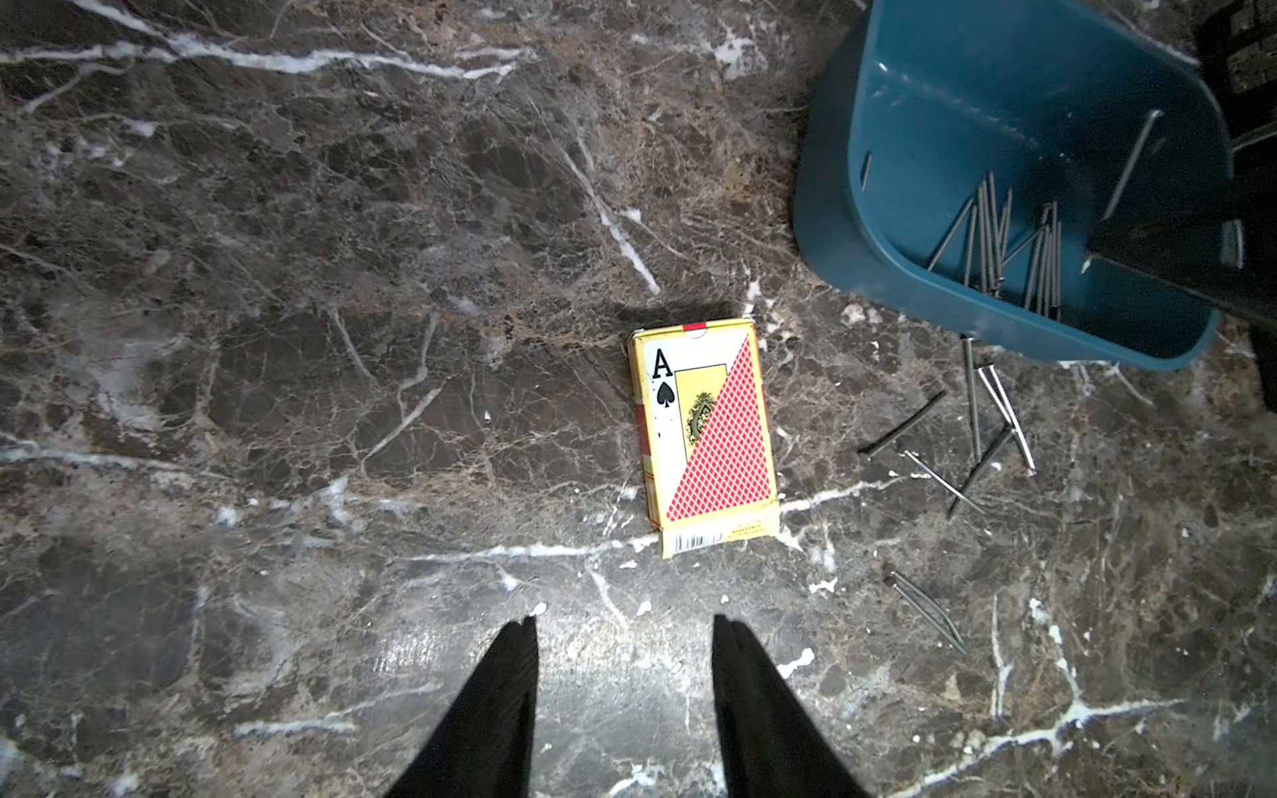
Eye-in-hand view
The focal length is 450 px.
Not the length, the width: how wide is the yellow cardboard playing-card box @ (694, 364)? About 68 millimeters, judging by the image.
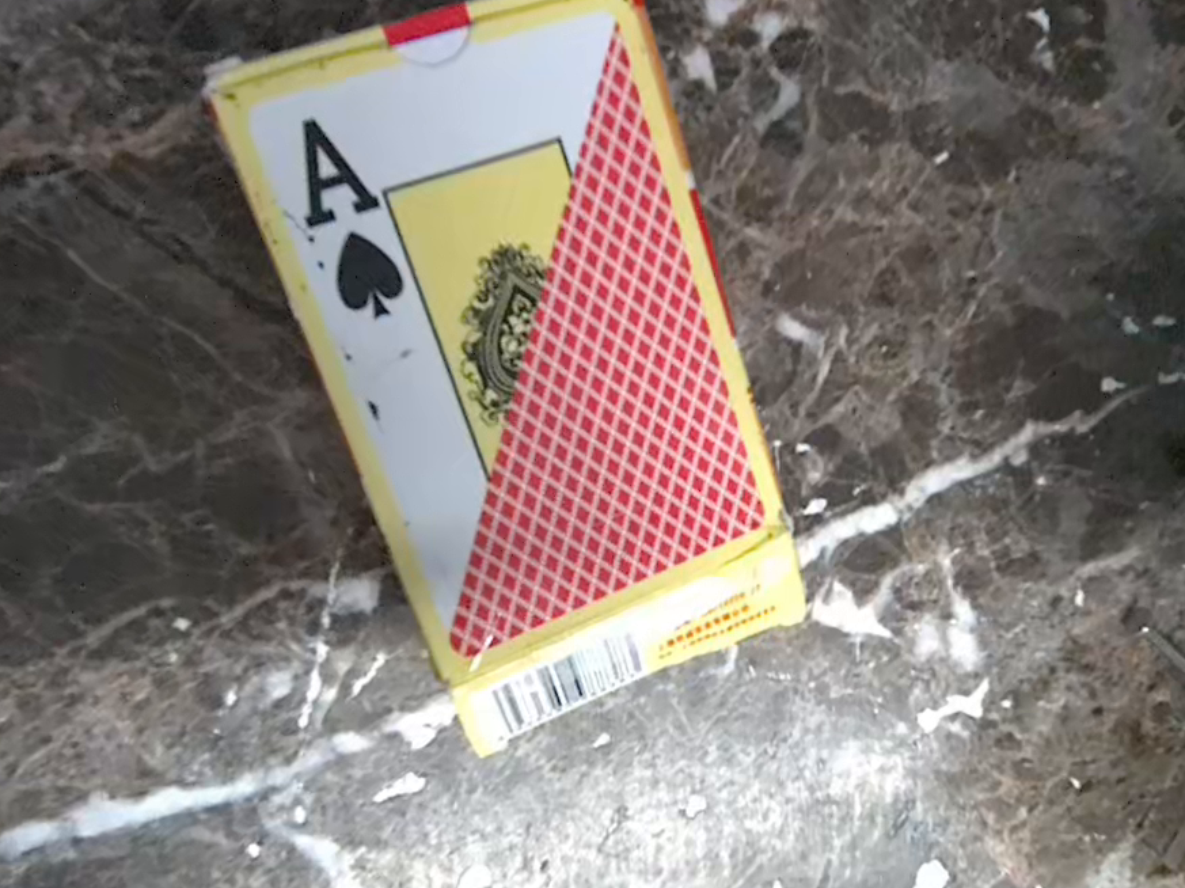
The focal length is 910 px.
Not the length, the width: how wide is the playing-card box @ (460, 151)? About 64 millimeters, judging by the image.
